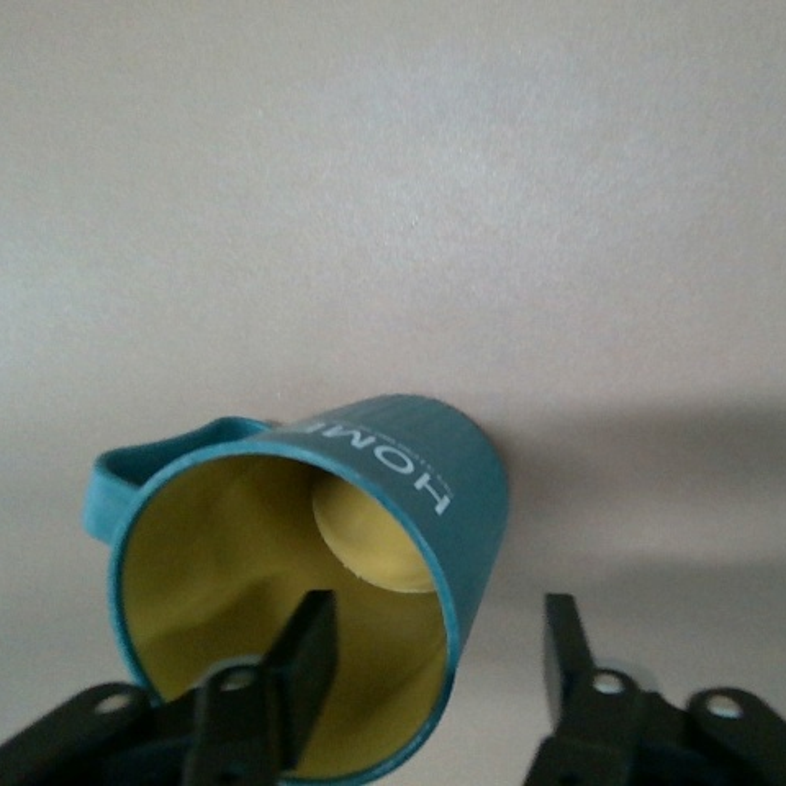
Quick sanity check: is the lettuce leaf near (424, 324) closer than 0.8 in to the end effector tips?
Not in this picture.

